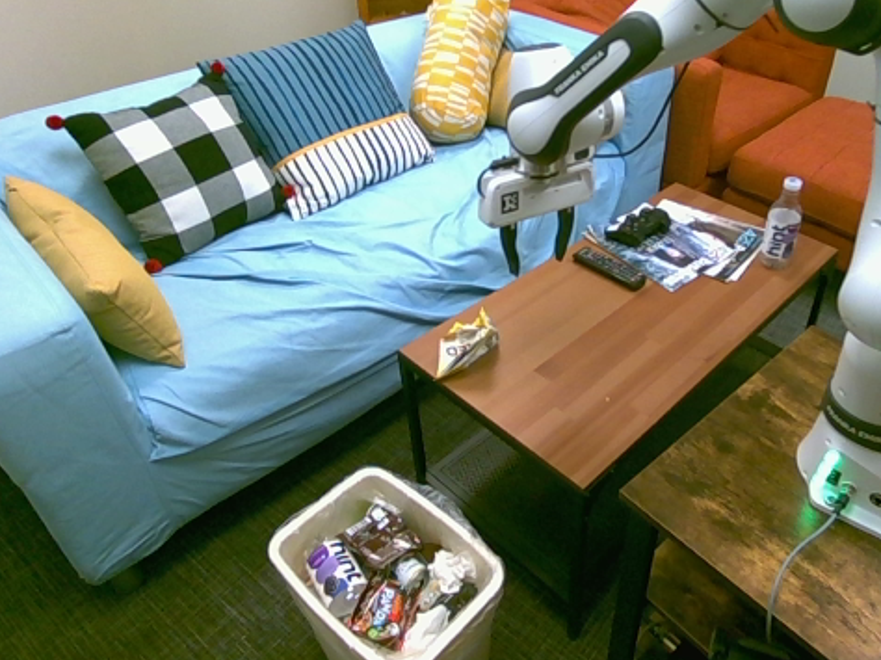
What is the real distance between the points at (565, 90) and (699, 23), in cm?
17.3
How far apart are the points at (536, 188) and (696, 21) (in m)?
0.388
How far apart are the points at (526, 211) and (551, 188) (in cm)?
5.2
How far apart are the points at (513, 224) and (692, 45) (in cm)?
40.6
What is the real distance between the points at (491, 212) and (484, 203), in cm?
1.7
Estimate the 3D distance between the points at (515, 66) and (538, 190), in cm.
19.2
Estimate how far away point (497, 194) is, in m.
1.077
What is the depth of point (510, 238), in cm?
113.2
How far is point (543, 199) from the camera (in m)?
1.133
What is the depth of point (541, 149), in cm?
93.5
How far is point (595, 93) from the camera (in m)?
0.871
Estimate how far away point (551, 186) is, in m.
1.135
